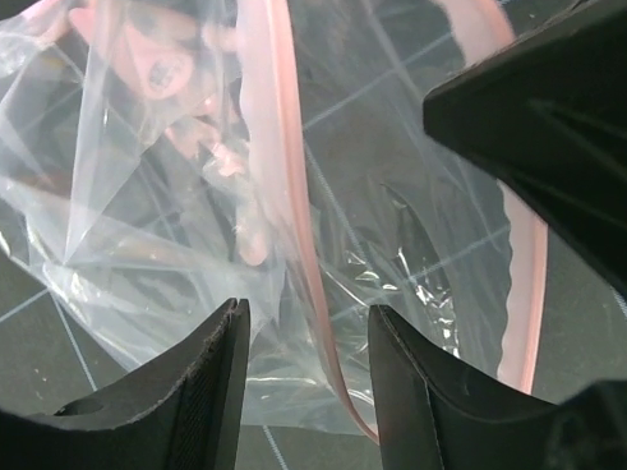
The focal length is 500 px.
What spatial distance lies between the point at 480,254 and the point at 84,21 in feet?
0.97

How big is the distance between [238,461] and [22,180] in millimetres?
243

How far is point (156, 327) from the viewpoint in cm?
32.4

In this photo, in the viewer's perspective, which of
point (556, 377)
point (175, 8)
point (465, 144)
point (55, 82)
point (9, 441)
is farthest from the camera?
point (55, 82)

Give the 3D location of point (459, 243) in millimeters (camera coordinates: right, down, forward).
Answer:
(80, 5, 274)

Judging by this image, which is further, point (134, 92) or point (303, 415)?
point (134, 92)

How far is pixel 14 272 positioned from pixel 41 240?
1.40 inches

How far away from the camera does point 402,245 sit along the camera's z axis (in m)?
0.28

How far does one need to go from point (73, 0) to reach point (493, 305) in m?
0.33

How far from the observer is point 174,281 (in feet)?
1.05

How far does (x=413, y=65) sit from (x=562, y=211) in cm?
19.5

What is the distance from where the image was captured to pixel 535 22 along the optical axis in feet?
0.86

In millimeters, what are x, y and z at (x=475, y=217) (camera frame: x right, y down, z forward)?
(88, -9, 272)

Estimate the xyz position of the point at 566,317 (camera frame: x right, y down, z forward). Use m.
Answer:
(0.133, 0.043, 0.259)

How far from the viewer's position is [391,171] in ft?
0.94

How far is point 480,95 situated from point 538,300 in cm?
18.5

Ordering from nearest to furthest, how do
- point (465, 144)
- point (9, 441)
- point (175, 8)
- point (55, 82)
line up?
point (9, 441), point (465, 144), point (175, 8), point (55, 82)

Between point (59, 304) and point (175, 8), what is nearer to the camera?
point (175, 8)

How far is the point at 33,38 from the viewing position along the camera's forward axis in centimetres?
34.9

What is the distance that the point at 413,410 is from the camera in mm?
82

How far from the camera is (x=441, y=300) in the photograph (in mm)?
277

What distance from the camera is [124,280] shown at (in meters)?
0.33

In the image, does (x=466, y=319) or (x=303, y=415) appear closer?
(x=466, y=319)
